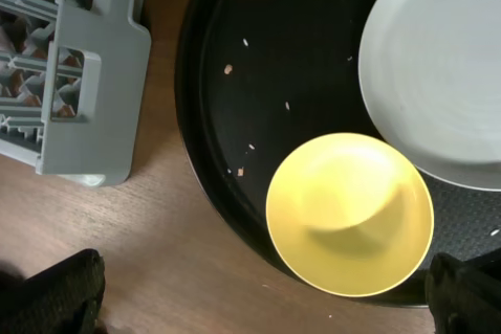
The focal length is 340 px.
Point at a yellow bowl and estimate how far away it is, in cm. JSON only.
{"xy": [351, 214], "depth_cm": 28.8}
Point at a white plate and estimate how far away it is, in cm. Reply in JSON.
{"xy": [498, 62], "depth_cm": 24.8}
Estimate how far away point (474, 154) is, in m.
0.257
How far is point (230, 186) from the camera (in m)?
0.326
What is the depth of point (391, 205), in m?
0.276
